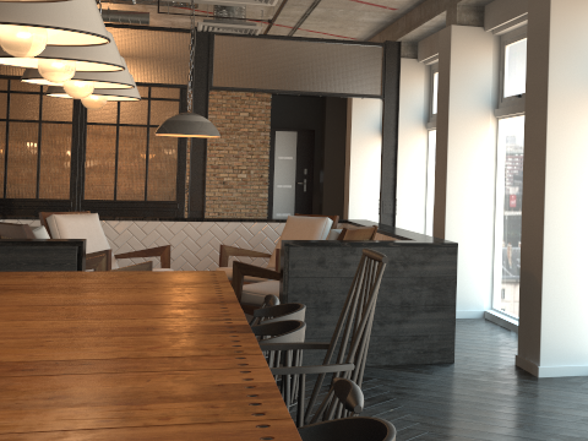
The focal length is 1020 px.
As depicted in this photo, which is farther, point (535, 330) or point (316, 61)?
point (316, 61)

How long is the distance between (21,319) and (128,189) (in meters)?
8.53

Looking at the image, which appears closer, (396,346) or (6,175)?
(396,346)

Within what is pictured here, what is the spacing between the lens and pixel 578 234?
645cm

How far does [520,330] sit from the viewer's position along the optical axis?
6.87 meters

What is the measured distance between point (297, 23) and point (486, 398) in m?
7.64

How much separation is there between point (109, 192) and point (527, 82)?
6.25 m

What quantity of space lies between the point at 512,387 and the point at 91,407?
14.3 ft

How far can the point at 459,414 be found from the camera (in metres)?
5.49

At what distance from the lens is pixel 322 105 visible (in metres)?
17.9

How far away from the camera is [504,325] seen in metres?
8.68

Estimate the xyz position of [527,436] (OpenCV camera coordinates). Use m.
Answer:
(1.15, 1.07, 4.98)

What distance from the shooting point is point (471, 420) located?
535 cm

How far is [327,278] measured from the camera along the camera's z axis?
690cm

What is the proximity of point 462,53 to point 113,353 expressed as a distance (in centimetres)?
686

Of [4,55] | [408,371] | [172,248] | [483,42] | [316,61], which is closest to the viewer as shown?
[4,55]

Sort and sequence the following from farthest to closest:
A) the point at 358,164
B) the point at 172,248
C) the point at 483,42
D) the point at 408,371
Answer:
1. the point at 358,164
2. the point at 172,248
3. the point at 483,42
4. the point at 408,371

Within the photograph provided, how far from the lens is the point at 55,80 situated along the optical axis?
3.09 metres

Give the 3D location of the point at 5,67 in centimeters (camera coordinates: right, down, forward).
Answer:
(-269, -149, 1076)

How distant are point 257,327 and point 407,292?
3156 millimetres

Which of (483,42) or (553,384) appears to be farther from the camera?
(483,42)

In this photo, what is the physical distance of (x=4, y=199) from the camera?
11827 mm

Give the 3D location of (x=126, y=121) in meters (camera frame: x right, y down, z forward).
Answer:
(-1.75, -1.10, 11.92)
